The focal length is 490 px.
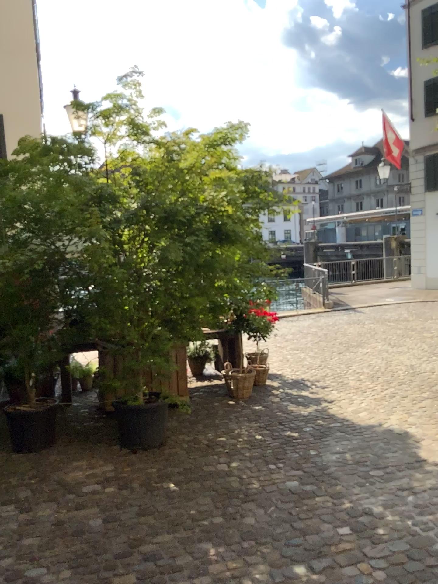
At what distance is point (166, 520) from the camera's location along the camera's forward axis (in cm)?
299

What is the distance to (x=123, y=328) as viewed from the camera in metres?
4.23

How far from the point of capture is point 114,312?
4.12 meters

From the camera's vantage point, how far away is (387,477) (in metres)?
3.45

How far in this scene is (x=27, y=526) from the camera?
117 inches

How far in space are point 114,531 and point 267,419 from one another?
2.33m

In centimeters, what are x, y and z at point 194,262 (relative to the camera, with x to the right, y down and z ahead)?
(-22, -23, 403)

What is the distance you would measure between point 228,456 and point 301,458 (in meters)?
0.59

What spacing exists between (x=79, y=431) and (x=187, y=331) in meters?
1.58

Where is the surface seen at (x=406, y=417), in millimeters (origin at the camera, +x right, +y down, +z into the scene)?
(1820, 1244, 4754)

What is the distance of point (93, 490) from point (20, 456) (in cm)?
112

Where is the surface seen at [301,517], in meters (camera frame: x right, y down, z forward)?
(0.49, 1.38, 2.94)

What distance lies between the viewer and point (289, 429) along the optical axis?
4.62m

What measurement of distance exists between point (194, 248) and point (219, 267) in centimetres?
28

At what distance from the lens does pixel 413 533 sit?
2711mm

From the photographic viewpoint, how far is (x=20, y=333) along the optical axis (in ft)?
13.9

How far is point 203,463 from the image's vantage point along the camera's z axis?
3.87m
